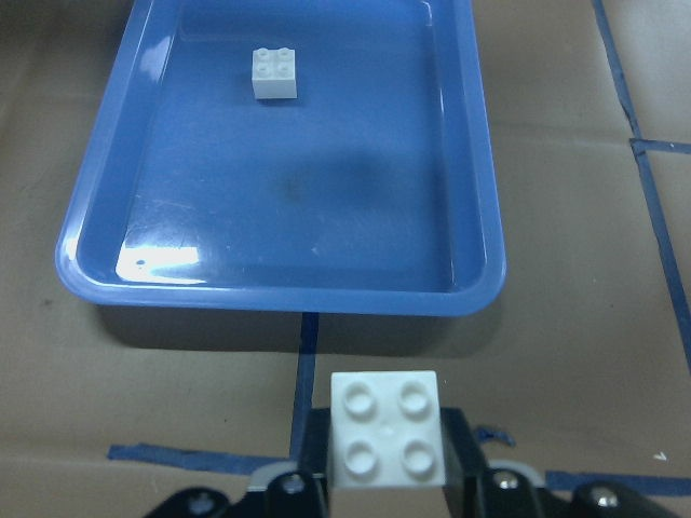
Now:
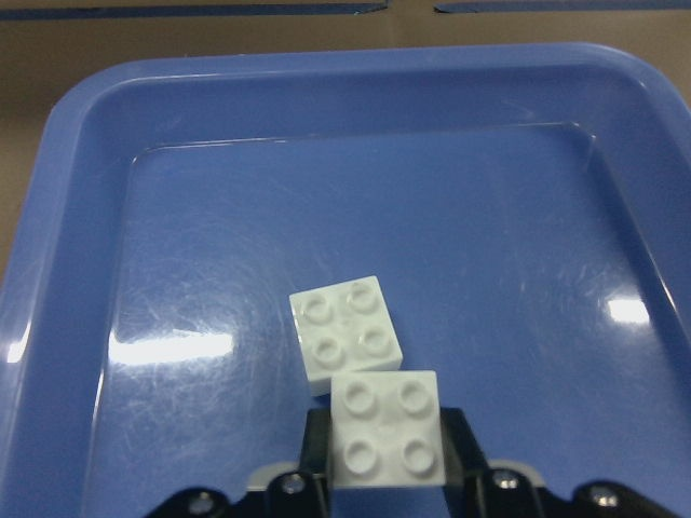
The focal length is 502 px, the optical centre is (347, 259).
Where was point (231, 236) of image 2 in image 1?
[231, 36]
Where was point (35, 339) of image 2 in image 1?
[141, 48]
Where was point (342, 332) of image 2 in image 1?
[271, 66]
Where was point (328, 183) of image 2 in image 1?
[284, 19]
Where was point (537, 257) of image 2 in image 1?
[380, 61]
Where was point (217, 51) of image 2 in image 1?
out of view
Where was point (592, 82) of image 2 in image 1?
out of view
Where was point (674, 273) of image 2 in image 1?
[442, 71]
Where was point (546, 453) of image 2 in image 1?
[356, 130]
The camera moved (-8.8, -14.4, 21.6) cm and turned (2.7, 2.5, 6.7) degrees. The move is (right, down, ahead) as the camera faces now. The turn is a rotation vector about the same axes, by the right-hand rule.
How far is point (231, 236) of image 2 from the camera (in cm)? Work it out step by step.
Same point in image 1: (231, 36)
Lens distortion: small
Corrected for the turn = (231, 36) rotated by (-2.7, -2.5, -6.7) degrees = (186, 77)
Disparity in y = 77 - 236 = -159 px
Pixels from centre = 77 - 259 = -182 px
Depth = (focal length · move down - pixels from centre · move ahead) / disparity = (502 · (-14.4) - (-182) · 21.6) / (-159) = (-7228.8 - (-3931.2)) / (-159) = -3297.6 / (-159) = 20.7 cm
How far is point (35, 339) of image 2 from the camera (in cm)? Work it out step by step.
Same point in image 1: (141, 48)
Lens distortion: small
Corrected for the turn = (141, 48) rotated by (-2.7, -2.5, -6.7) degrees = (97, 98)
Disparity in y = 98 - 339 = -241 px
Pixels from centre = 98 - 259 = -161 px
Depth = (focal length · move down - pixels from centre · move ahead) / disparity = (502 · (-14.4) - (-161) · 21.6) / (-241) = (-7228.8 - (-3477.6)) / (-241) = -3751.2 / (-241) = 15.6 cm
